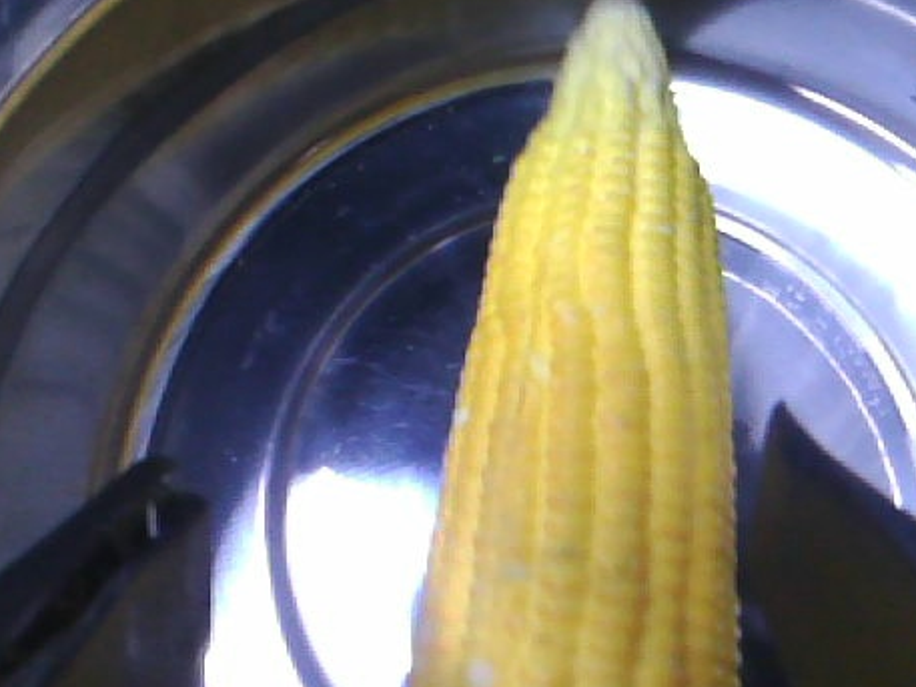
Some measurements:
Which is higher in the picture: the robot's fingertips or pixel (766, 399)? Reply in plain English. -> In the picture, pixel (766, 399) appears higher than the robot's fingertips.
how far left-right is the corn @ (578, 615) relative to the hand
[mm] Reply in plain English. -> Around 9 mm right.
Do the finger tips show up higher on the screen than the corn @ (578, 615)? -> Yes.
